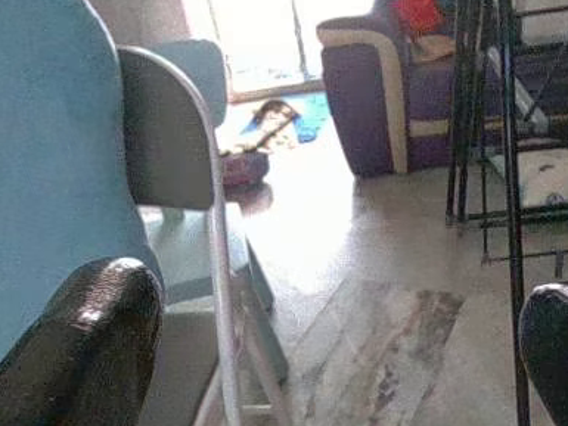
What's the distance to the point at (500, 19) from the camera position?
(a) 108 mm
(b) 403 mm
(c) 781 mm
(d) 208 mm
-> (c) 781 mm
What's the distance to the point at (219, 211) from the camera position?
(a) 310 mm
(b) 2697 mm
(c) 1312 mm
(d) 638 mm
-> (d) 638 mm
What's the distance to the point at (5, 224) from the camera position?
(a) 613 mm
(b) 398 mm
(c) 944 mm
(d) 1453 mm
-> (a) 613 mm
